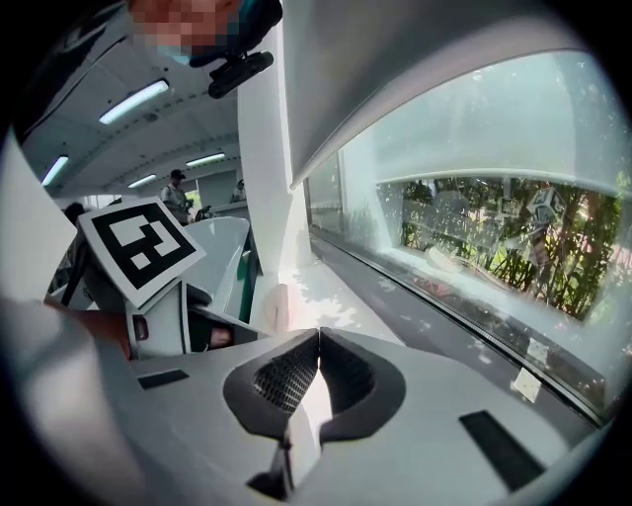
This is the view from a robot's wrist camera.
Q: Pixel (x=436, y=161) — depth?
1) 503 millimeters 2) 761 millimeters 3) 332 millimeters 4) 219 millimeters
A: 3
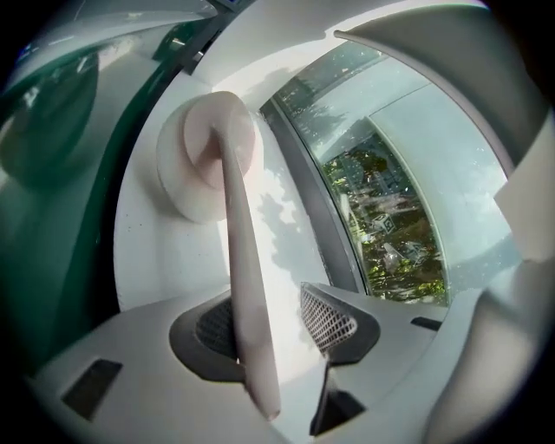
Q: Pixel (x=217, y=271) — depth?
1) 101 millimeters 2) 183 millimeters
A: 1
